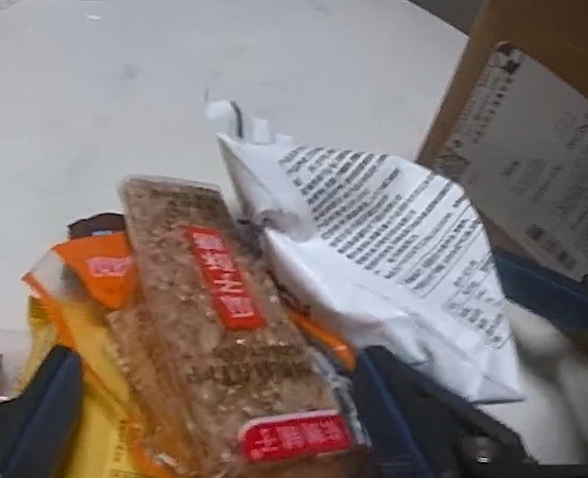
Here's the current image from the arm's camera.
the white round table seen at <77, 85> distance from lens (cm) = 25.8
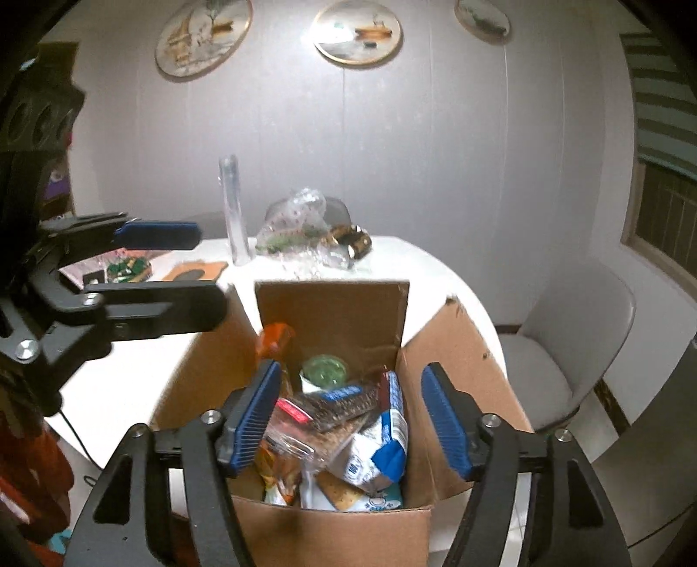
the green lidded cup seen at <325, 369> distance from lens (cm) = 26.5
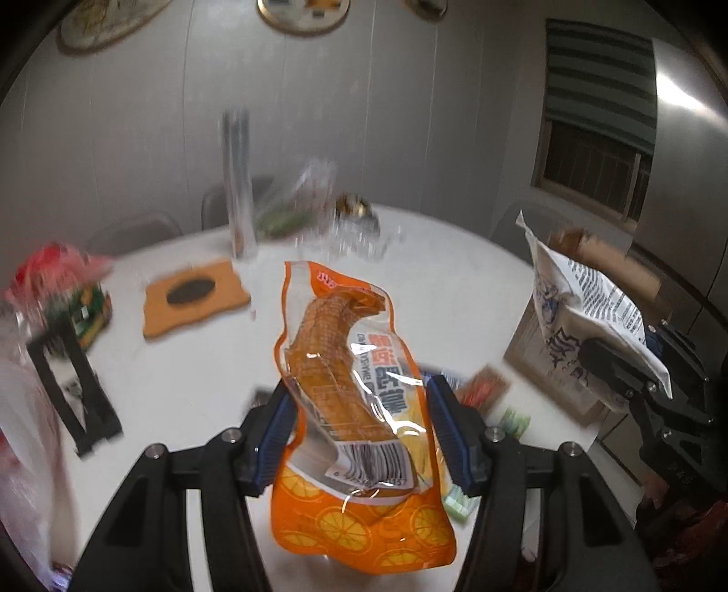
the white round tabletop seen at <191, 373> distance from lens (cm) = 28.5
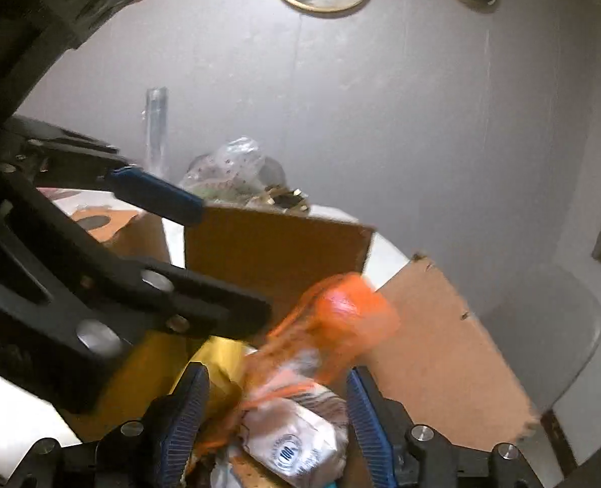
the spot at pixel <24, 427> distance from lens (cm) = 16.4
